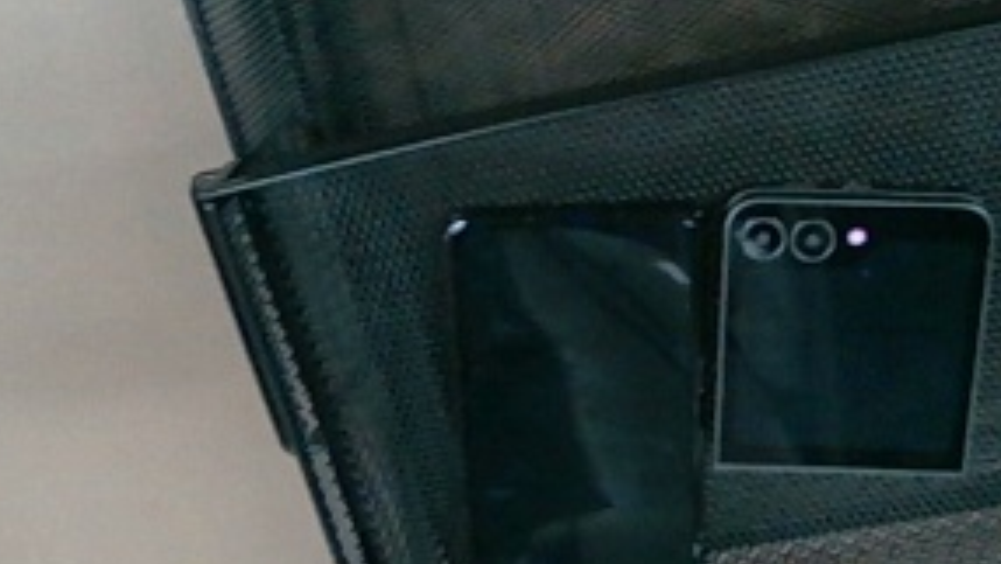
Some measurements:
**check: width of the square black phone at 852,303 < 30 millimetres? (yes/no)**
No.

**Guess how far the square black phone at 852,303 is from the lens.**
About 368 millimetres.

